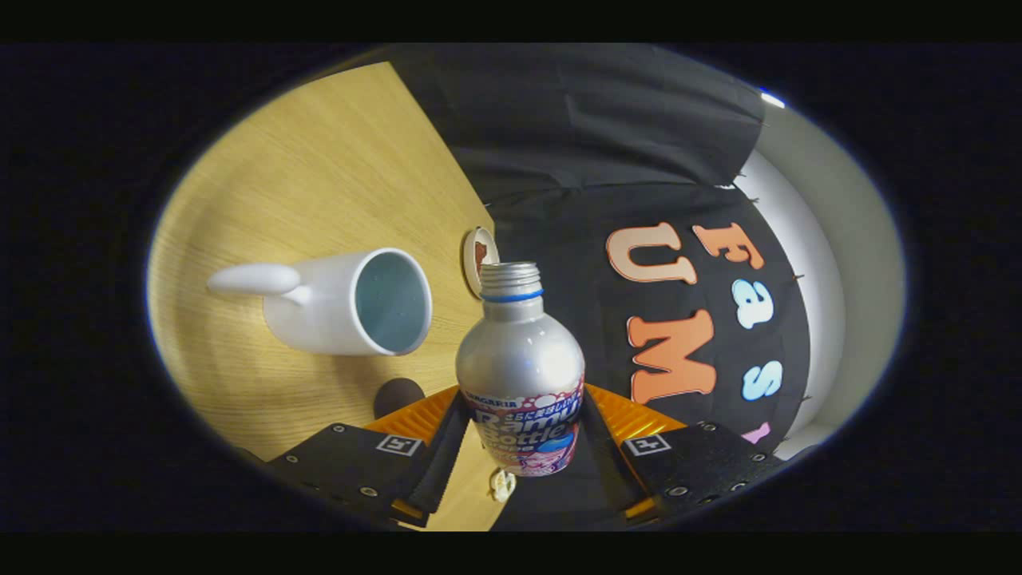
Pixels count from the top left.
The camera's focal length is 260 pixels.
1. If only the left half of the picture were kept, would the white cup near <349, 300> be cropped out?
no
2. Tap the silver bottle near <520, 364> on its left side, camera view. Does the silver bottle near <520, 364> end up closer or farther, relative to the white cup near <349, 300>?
farther
